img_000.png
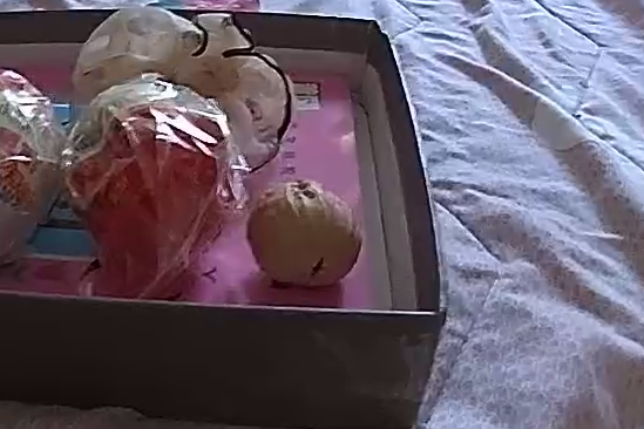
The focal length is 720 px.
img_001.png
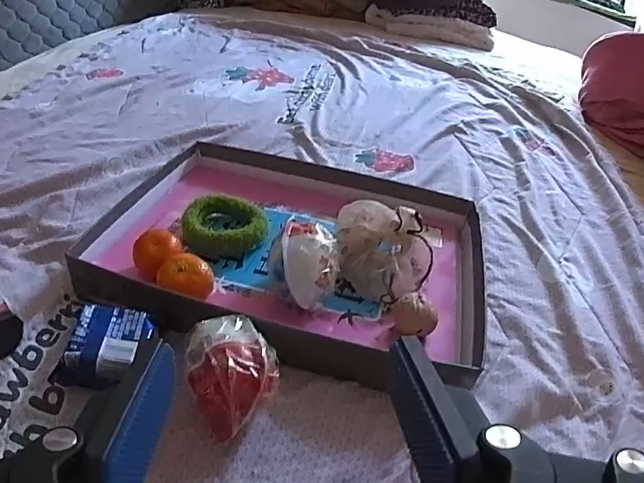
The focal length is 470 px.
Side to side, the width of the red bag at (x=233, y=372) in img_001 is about 4.9 cm.
